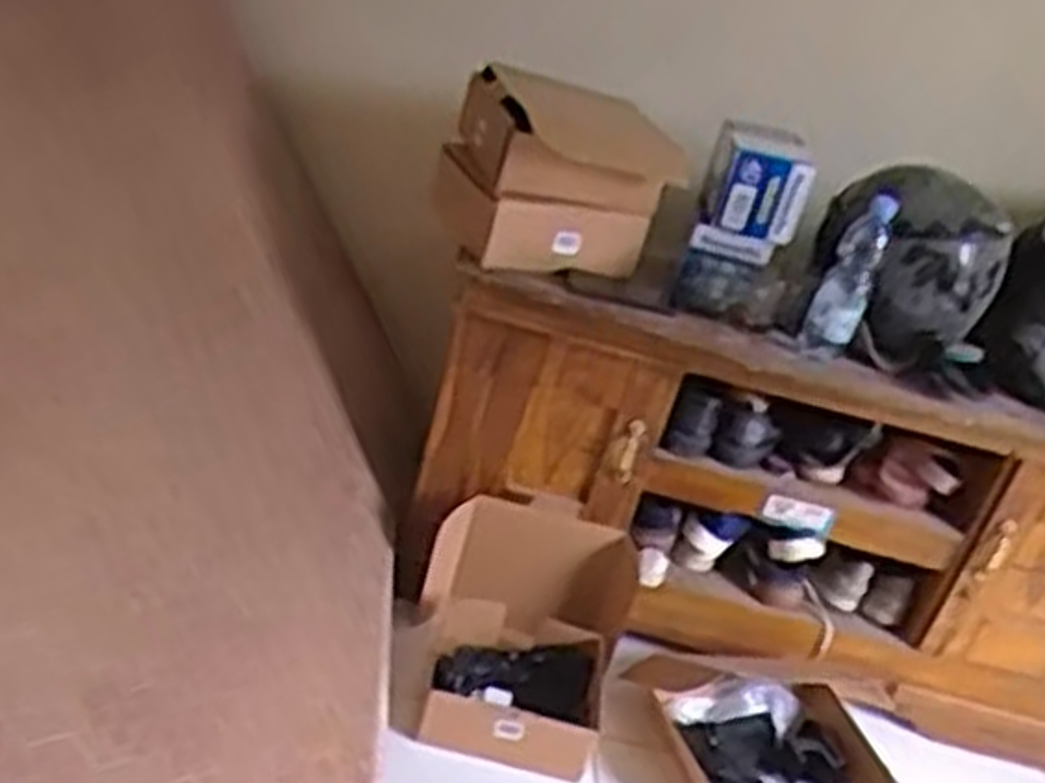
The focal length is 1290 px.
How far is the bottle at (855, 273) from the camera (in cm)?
181.0
